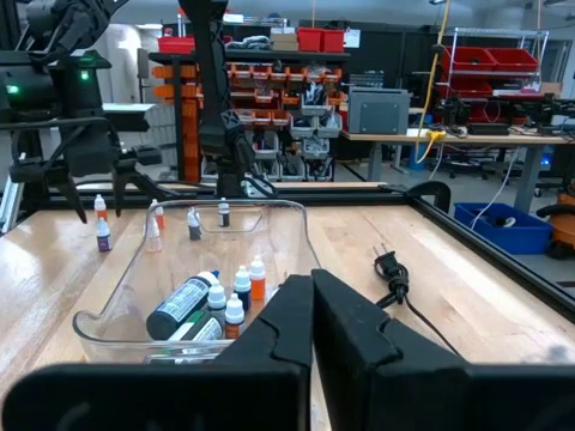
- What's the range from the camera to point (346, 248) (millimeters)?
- 575 millimeters
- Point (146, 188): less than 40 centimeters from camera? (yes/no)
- no
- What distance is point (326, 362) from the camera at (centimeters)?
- 8.4 centimeters
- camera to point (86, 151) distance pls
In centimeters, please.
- 43.7 centimeters
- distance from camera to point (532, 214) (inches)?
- 108.6 inches
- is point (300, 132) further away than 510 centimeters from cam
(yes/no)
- no
